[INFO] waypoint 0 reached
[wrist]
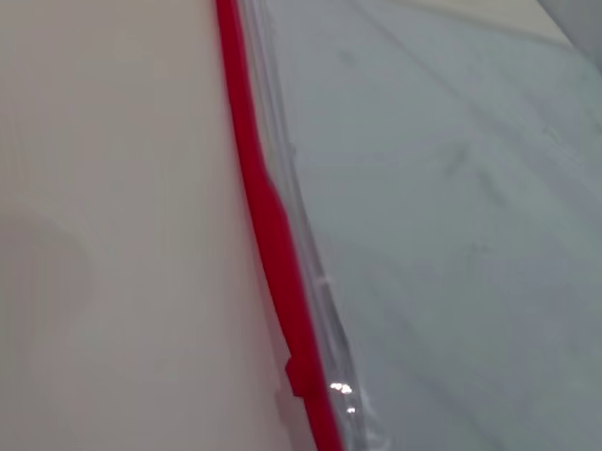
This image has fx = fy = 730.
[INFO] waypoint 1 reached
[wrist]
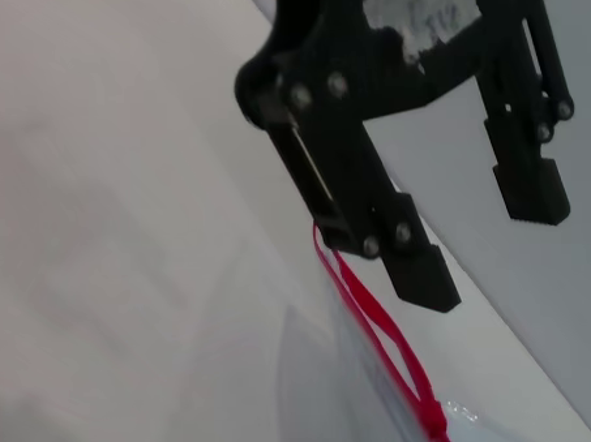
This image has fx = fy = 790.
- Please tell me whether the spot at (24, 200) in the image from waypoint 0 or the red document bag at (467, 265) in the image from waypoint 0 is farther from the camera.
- the red document bag at (467, 265) in the image from waypoint 0
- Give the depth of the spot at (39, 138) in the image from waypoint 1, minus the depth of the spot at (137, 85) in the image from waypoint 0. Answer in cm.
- 22.4 centimeters
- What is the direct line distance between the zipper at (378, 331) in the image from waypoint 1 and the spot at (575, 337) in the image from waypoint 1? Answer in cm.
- 13.4 centimeters
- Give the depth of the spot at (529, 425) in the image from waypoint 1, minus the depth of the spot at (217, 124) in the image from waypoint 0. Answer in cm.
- 20.5 centimeters
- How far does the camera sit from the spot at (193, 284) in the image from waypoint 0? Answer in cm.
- 22.4 centimeters
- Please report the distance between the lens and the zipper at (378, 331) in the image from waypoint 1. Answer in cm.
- 47.8 centimeters
